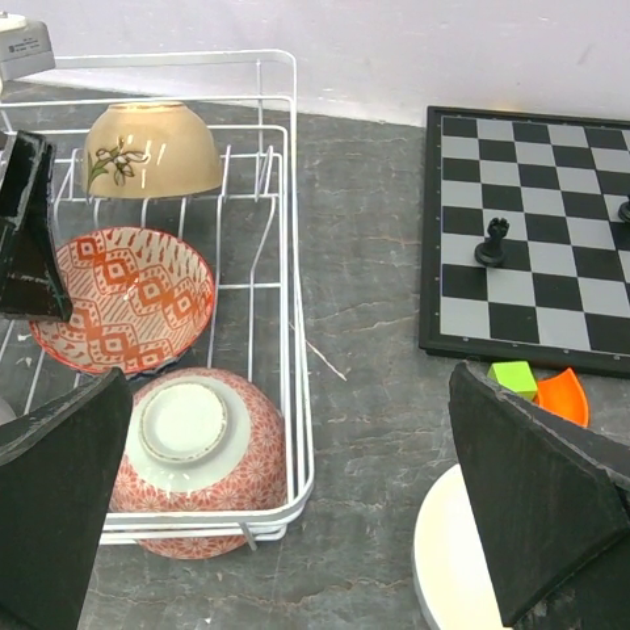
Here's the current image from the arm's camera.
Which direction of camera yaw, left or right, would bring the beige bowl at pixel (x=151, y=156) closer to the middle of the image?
left
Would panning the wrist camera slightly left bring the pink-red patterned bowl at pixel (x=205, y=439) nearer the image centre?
yes
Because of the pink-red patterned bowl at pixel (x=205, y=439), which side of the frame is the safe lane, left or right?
right
